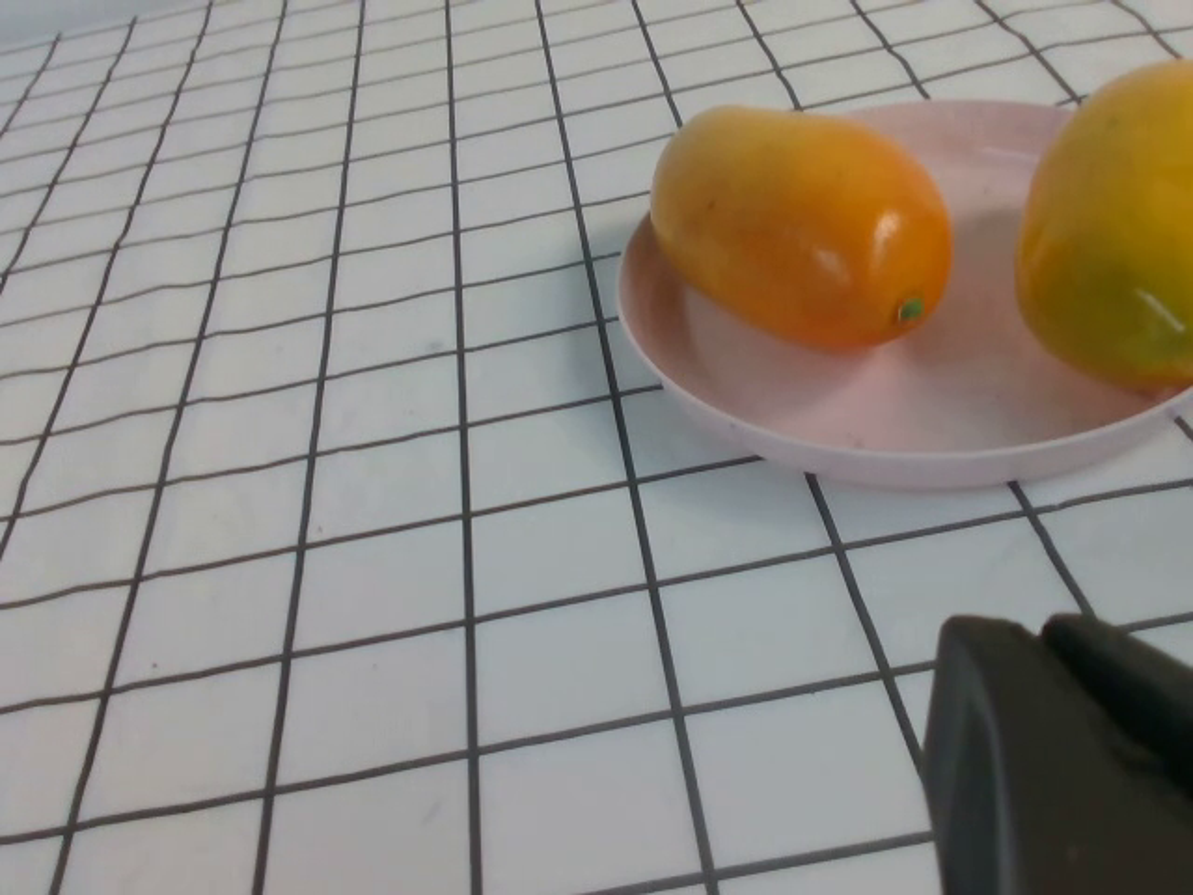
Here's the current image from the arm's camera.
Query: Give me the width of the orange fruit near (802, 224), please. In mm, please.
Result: 62mm
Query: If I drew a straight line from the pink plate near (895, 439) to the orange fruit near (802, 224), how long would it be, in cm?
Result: 6.2cm
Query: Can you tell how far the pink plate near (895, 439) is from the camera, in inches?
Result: 11.8in
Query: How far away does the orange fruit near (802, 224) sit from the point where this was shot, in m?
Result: 0.297m
